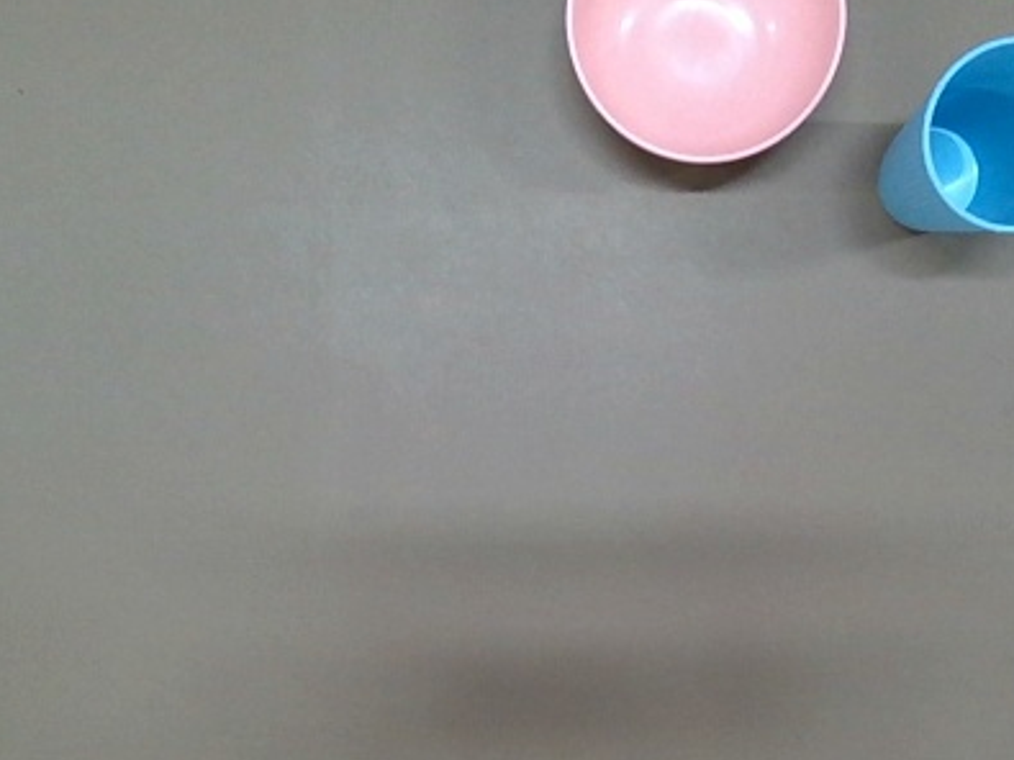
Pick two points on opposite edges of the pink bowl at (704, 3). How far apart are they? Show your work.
Actual span ≈ 13.6 cm
Opposite edges: (568, 20), (843, 20)
Apparent span = 843 - 568 = 275 px
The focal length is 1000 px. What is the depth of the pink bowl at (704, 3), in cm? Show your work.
Distance = focal length × actual span / apparent span = 1000 × 13.6 / 275 = 49.5 cm
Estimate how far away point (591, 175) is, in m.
0.54
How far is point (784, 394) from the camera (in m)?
0.56
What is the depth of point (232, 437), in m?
0.56
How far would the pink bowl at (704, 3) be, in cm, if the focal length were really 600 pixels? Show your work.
Distance = focal length × actual span / apparent span = 600 × 13.6 / 275 = 29.7 cm
